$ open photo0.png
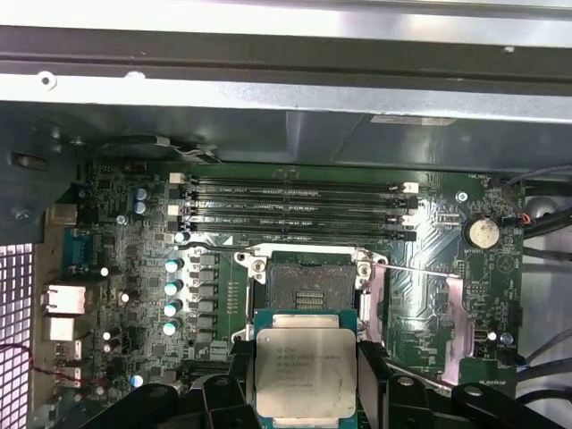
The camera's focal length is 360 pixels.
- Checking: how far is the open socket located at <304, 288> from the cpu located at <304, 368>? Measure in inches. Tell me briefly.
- Looks like 3.4 in.
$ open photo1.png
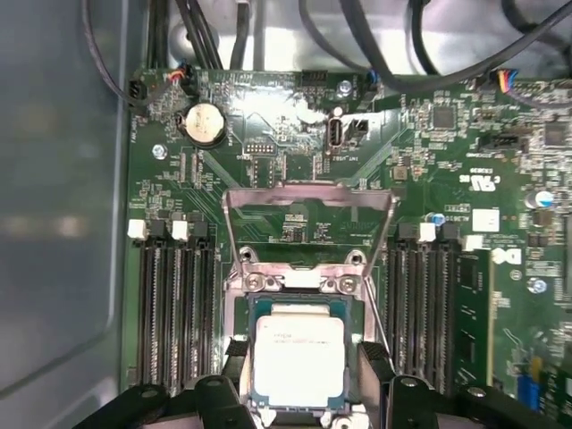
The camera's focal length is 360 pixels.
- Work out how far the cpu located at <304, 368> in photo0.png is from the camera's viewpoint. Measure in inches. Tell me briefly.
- About 6.0 in.
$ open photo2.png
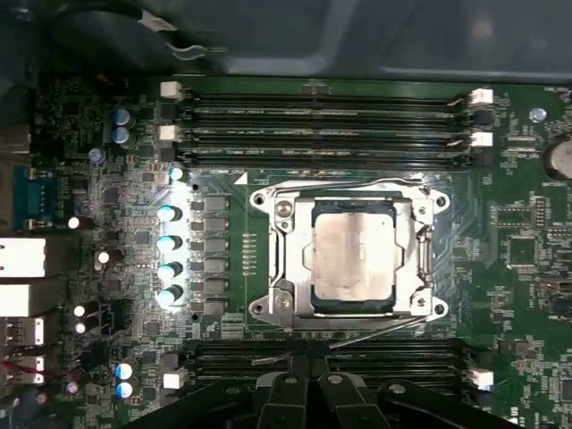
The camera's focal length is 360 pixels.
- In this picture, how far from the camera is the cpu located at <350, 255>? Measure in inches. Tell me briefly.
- Estimated at 7.0 in.
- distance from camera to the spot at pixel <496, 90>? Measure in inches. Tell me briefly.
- Estimated at 7.4 in.
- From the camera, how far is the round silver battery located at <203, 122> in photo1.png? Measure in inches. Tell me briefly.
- Close to 7.0 in.
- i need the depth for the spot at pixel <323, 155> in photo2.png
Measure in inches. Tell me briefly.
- 7.2 in or so.
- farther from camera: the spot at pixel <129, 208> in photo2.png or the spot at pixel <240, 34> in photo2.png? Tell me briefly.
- The spot at pixel <129, 208> in photo2.png is farther.
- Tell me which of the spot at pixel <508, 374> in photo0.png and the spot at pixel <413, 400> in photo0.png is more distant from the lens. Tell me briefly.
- The spot at pixel <508, 374> in photo0.png sits farther back.
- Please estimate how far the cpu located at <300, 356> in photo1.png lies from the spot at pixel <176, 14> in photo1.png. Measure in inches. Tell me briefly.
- ~7.8 in
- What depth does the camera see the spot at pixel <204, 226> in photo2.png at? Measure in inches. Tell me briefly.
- Close to 7.0 in.
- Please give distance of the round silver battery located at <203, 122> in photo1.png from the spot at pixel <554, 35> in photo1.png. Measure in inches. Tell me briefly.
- I'd say 7.2 in.
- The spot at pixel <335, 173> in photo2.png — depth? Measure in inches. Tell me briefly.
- It's about 7.2 in away.
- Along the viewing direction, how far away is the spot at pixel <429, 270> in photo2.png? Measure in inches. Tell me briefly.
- 7.2 in from the camera.
